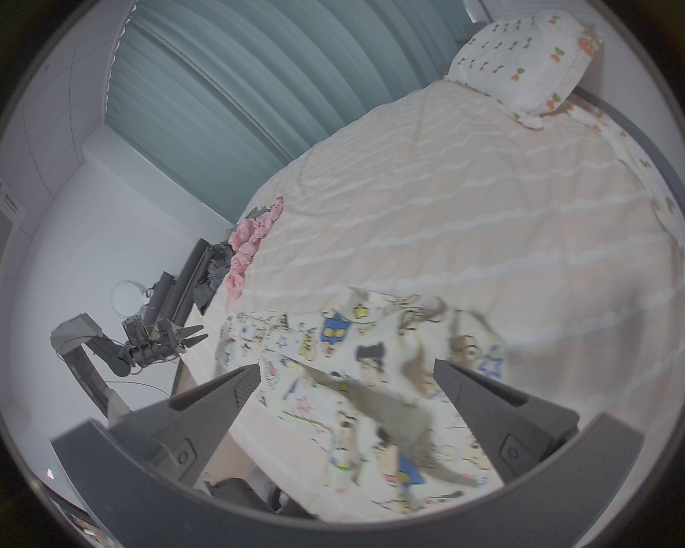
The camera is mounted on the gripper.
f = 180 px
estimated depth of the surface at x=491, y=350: 142 millimetres
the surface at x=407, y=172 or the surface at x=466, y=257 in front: The surface at x=466, y=257
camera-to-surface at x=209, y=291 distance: 756 millimetres
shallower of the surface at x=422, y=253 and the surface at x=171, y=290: The surface at x=422, y=253
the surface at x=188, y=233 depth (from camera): 2068 millimetres
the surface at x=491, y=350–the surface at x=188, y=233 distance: 3039 millimetres
